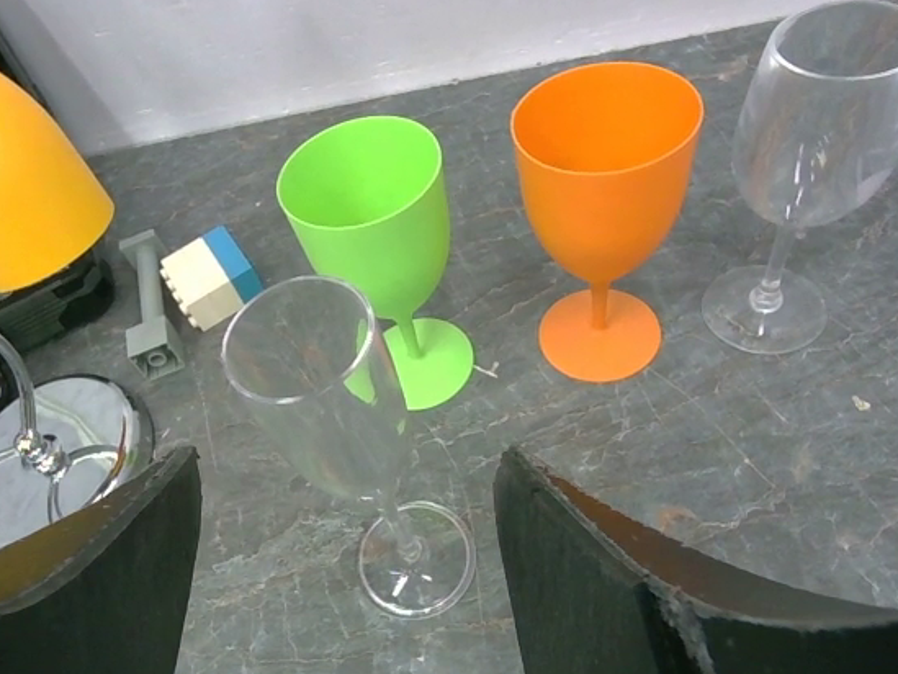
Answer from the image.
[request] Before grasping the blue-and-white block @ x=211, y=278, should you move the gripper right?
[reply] no
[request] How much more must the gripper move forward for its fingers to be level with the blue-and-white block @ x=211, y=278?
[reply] 315 millimetres
